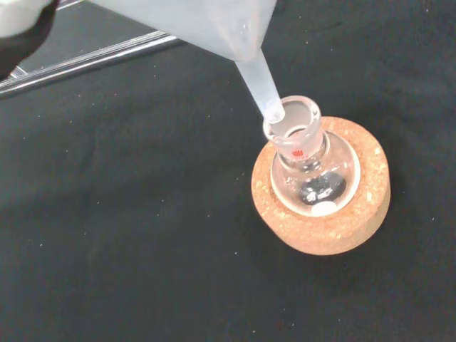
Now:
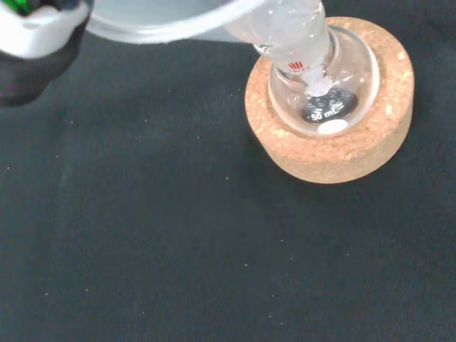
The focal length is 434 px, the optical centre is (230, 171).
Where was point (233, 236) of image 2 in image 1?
[243, 305]
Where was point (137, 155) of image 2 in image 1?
[156, 232]
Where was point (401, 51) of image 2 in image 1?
[377, 147]
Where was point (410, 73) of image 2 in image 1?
[385, 166]
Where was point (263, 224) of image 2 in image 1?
[270, 293]
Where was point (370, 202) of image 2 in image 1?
[360, 272]
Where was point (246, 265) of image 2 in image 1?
[256, 331]
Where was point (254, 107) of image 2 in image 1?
[259, 193]
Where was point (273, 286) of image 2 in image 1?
out of view
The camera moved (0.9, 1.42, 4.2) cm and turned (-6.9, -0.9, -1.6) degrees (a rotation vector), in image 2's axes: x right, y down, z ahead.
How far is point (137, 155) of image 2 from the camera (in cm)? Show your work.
Same point in image 1: (156, 232)
Lens distortion: small
With the camera's turn undone = (156, 232) rotated by (6.9, 0.9, 1.6) degrees = (163, 177)
Shift in x = 163 - 137 = 26 px
Pixels from centre = 163 - 230 = -67 px
Depth = (focal length * move right - pixels from centre * move ahead) / shift = (434 * 0.9 - (-67) * 4.2) / 26 = (390.6 - (-281.4)) / 26 = 672 / 26 = 25.8 cm
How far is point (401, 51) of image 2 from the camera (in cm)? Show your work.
Same point in image 1: (377, 147)
Lens distortion: small
With the camera's turn undone = (377, 147) rotated by (6.9, 0.9, 1.6) degrees = (388, 98)
Shift in y = 98 - 51 = 47 px
Pixels from centre = 98 - 171 = -73 px
Depth = (focal length * move down - pixels from centre * move ahead) / shift = (434 * 1.42 - (-73) * 4.2) / 47 = (616.28 - (-306.6)) / 47 = 922.88 / 47 = 19.6 cm
